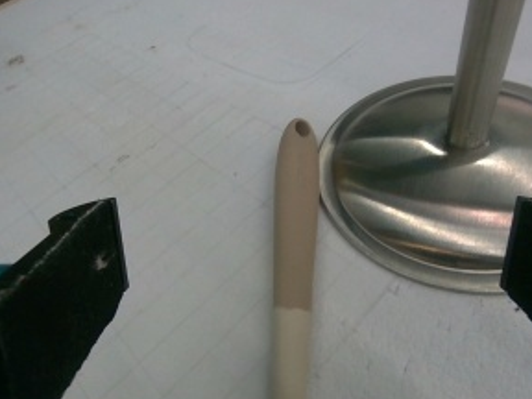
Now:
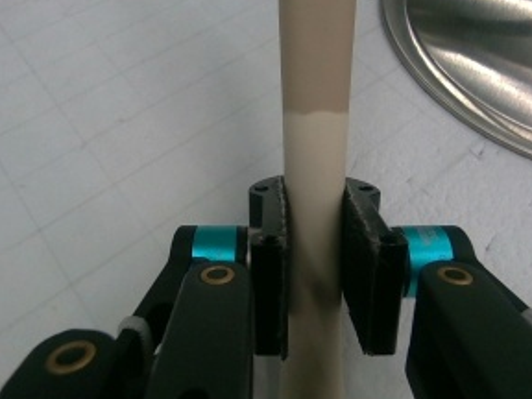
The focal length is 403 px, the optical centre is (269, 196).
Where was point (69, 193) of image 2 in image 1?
[110, 374]
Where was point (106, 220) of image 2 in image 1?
[135, 391]
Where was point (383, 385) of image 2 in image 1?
out of view
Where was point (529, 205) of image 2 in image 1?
[435, 328]
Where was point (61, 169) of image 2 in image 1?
[105, 356]
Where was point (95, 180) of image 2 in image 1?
[126, 361]
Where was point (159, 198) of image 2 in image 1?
[169, 368]
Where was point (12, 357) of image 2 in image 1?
out of view
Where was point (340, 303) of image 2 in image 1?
out of view
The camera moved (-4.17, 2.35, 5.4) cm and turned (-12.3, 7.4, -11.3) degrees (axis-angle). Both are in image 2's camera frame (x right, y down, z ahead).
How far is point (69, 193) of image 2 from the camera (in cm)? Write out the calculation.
Match in image 1: (110, 374)
Lens distortion: small
Corrected for the turn = (110, 374) rotated by (12.3, -7.4, 11.3) degrees = (34, 248)
Parallax in y = 248 - 193 = 55 px
Pixels from centre = 248 - 196 = 52 px
Depth = (focal length × move down - pixels from centre × move ahead) / parallax = (403 × 2.35 - 52 × 5.4) / 55 = (947.05 - 280.8) / 55 = 666.25 / 55 = 12.1 cm
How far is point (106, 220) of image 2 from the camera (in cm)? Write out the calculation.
Match in image 1: (135, 391)
Lens distortion: small
Corrected for the turn = (135, 391) rotated by (12.3, -7.4, 11.3) degrees = (59, 267)
Parallax in x = 59 - 106 = -47 px
Pixels from centre = 59 - 269 = -210 px
Depth = (focal length × move right - pixels from centre × move ahead) / parallax = (403 × (-4.17) - (-210) × 5.4) / (-47) = (-1680.51 - (-1134)) / (-47) = -546.51 / (-47) = 11.6 cm
